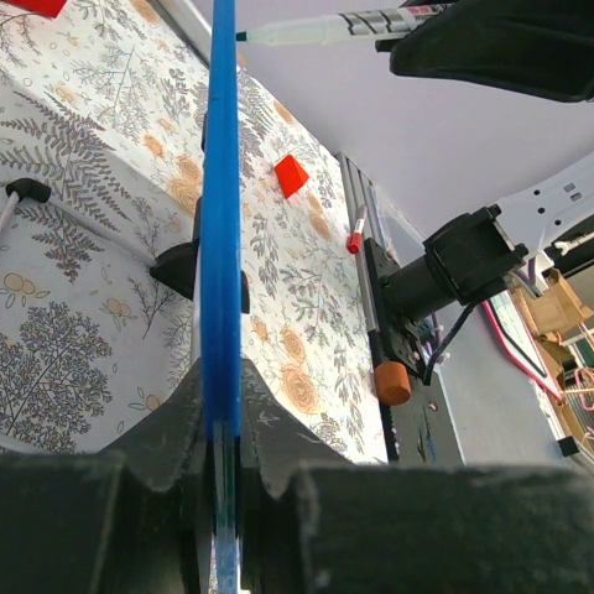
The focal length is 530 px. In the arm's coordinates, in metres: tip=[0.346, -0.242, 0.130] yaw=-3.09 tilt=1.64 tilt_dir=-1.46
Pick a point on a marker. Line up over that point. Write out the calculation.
Marker: at (369, 25)
Spot straight below the gripper: (27, 507)
Gap right in the image ≈ 0.004 m
Gap up in the image ≈ 0.120 m
Image right, in the arm's axes = (cos(yaw), sin(yaw)) = (cos(-3.09), sin(-3.09)) = (-0.999, -0.052)
Image up, in the arm's axes = (-sin(yaw), cos(yaw)) = (0.052, -0.999)
Move = gap right × image right + gap up × image up = 0.004 × (-0.999, -0.052) + 0.120 × (0.052, -0.999) = (0.002, -0.120) m
New position = tip + move = (0.346, -0.242) + (0.002, -0.120) = (0.348, -0.362) m
Length of the move = √(0.002² + (-0.120)²) = 0.120 m
Lined up before moving (within 0.02 m)? 0.120 ≥ 0.02, so no
